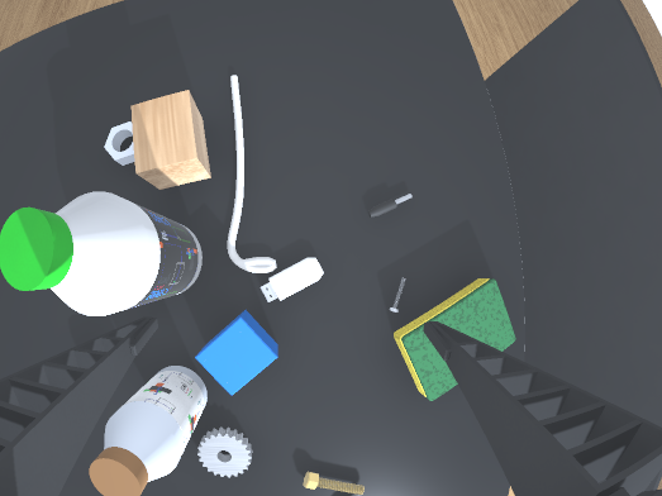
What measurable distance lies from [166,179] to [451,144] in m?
0.256

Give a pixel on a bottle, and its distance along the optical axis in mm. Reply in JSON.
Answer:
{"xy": [99, 253], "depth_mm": 112}

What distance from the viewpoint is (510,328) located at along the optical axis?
0.275 meters

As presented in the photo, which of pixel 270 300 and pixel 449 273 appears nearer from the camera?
pixel 270 300

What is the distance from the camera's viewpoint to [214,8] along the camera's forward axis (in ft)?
0.890

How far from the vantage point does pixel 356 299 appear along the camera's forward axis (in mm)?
278

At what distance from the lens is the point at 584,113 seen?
387 millimetres

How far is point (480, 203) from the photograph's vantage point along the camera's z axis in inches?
11.97

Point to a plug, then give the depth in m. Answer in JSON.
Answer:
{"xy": [293, 280], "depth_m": 0.262}

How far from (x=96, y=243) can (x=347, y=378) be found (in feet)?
0.743

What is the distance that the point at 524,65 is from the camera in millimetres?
483

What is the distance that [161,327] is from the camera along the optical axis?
24.9 centimetres

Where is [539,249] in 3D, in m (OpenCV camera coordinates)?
(0.389, -0.001, 0.544)

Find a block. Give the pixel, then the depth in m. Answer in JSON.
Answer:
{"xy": [238, 353], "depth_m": 0.220}

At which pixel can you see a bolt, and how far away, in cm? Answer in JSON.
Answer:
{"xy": [395, 304], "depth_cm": 27.8}

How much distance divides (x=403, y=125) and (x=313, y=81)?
0.092 metres

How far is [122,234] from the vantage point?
0.411 ft

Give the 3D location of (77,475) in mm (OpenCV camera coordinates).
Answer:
(-258, 239, 220)

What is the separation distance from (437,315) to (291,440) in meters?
0.167

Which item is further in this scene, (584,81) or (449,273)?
(584,81)
